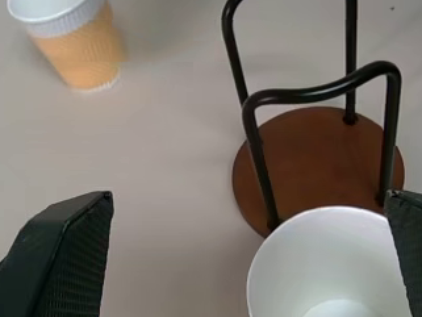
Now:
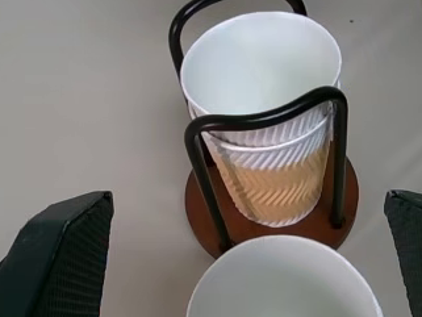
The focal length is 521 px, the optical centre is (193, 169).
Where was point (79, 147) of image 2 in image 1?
[125, 133]
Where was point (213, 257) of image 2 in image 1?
[261, 234]
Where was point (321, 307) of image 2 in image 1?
[372, 281]
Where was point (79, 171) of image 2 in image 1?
[126, 155]
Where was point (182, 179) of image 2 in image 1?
[228, 163]
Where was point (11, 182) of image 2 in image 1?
[60, 166]
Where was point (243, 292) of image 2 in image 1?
[297, 265]
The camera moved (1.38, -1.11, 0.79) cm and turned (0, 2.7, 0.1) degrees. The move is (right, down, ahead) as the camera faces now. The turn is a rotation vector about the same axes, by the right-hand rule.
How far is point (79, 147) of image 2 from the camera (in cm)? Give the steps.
In image 1: (125, 133)
Lens distortion: small
Without the rotation = (125, 133) rotated by (0, -2.7, -0.1) degrees = (100, 133)
Shift in x = 100 − 79 = 21 px
Pixels from centre = 100 − 193 = -93 px
Depth = (focal length × move right − pixels from centre × move ahead) / shift = (521 × 1.38 − (-93) × 0.79) / 21 = (718.98 − (-73.47)) / 21 = 792.45 / 21 = 37.7 cm
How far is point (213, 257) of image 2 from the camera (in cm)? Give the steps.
In image 1: (261, 234)
Lens distortion: small
Without the rotation = (261, 234) rotated by (0, -2.7, -0.1) degrees = (236, 234)
Shift in x = 236 − 213 = 23 px
Pixels from centre = 236 − 193 = 43 px
Depth = (focal length × move right − pixels from centre × move ahead) / shift = (521 × 1.38 − 43 × 0.79) / 23 = (718.98 − 33.97) / 23 = 685.01 / 23 = 29.8 cm
